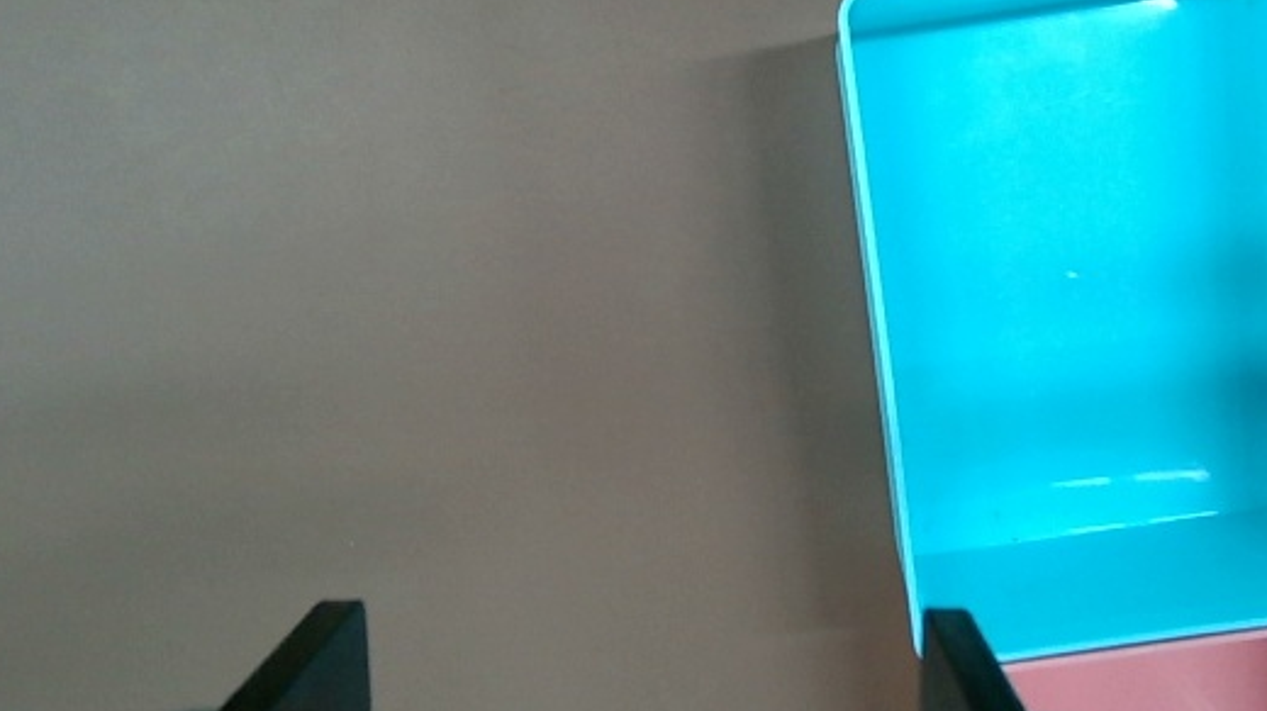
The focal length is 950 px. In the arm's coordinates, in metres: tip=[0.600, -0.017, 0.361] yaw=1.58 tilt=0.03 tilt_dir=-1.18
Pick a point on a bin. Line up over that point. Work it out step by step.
Bin: pixel (1124, 283)
Spot straight below the gripper: (709, 309)
Error right in the picture ≈ 0.233 m
Error up in the picture ≈ 0.013 m
Picture right, in the arm's axes = (cos(yaw), sin(yaw)) = (cos(1.58), sin(1.58)) = (-0.009, 1.000)
Picture up, in the arm's axes = (-sin(yaw), cos(yaw)) = (-1.000, -0.009)
Move = error right × picture right + error up × picture up = 0.233 × (-0.009, 1.000) + 0.013 × (-1.000, -0.009) = (-0.015, 0.233) m
Target = tip + move = (0.600, -0.017) + (-0.015, 0.233) = (0.585, 0.216) m
Distance to move = √((-0.015)² + 0.233²) = 0.233 m
Lined up already (within 0.02 m)? 0.233 ≥ 0.02, so no
